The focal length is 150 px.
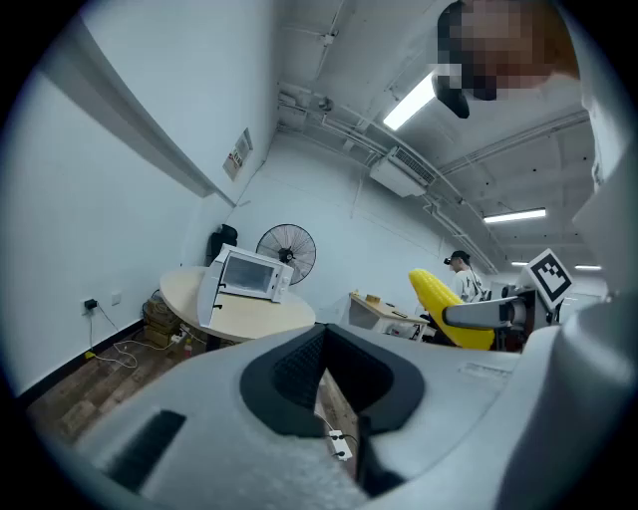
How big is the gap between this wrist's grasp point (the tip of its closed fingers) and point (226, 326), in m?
0.591

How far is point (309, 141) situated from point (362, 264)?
2.444 meters

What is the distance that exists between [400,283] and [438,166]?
2.448 metres

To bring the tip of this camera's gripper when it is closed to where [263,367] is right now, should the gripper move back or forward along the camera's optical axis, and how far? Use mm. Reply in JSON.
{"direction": "back", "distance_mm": 50}

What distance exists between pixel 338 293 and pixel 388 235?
4.908ft

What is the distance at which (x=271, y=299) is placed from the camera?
3.020 ft

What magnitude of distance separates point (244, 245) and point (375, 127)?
2.822m

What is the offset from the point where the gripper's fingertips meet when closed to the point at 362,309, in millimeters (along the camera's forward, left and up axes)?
(2583, -742, -1028)

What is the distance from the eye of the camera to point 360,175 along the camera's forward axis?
263.5 centimetres

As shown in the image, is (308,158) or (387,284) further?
(387,284)

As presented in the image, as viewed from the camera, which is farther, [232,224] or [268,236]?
[232,224]

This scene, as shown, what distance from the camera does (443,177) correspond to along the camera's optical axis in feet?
6.158

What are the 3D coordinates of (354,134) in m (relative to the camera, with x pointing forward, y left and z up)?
(2.002, -0.502, 1.863)

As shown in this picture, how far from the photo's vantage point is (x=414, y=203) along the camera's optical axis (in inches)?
118.54

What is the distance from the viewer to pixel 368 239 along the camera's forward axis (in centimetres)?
272.1

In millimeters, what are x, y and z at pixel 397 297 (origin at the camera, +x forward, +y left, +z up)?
(2955, -1594, -967)

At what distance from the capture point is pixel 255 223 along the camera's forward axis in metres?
2.191

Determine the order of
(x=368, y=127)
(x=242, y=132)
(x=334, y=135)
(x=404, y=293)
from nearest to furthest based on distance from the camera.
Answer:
(x=242, y=132)
(x=368, y=127)
(x=334, y=135)
(x=404, y=293)

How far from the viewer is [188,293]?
58.5cm

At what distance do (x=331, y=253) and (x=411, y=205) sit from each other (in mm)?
2151

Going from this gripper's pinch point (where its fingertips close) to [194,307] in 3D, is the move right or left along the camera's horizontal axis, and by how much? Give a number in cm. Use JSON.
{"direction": "left", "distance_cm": 55.1}

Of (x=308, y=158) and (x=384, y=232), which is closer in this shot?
(x=308, y=158)

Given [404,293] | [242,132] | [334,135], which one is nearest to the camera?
[242,132]

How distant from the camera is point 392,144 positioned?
212.0 centimetres

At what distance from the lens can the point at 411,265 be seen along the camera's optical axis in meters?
3.040

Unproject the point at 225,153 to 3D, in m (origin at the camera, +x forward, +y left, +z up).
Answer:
(1.201, 0.975, 0.994)

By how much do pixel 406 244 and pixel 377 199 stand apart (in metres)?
1.150
